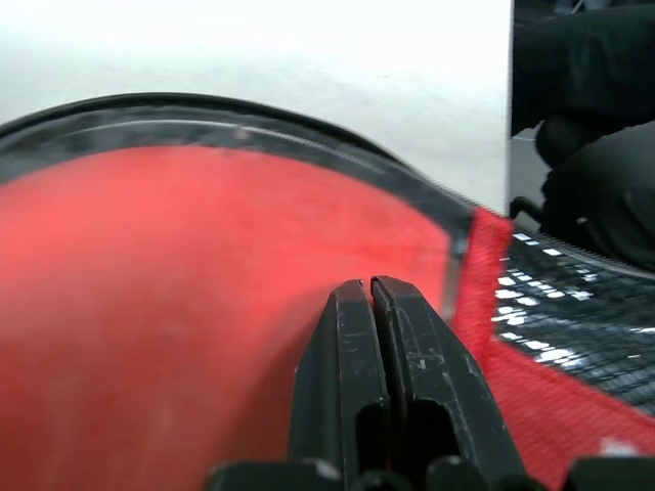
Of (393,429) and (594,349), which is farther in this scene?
(594,349)

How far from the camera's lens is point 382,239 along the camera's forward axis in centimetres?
12.2

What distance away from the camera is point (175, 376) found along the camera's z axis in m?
0.093

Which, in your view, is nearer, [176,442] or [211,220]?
[176,442]

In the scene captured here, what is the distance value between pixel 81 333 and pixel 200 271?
0.033 meters

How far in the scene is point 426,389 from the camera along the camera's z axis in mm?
61

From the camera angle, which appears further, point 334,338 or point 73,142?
point 73,142

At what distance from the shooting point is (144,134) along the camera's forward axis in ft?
0.439

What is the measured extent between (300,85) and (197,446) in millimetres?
158

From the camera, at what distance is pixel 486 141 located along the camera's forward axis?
178mm

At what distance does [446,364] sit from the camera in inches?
2.58

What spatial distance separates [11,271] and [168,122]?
65mm

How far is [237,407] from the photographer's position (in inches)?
3.55

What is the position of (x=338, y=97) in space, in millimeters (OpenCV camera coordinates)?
(5, -69, 186)

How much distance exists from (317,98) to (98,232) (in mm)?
112

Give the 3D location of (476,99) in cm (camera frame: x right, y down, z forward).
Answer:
(7.2, -7.2, 19.5)

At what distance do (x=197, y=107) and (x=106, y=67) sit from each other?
73mm

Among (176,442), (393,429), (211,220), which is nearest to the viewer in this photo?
(393,429)

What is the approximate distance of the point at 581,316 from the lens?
11.0 cm

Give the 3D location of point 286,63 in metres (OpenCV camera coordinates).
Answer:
(-0.020, -0.090, 0.196)

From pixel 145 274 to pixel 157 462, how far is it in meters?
0.048

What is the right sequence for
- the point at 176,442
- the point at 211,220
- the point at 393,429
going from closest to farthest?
1. the point at 393,429
2. the point at 176,442
3. the point at 211,220

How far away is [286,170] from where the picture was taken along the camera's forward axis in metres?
0.133
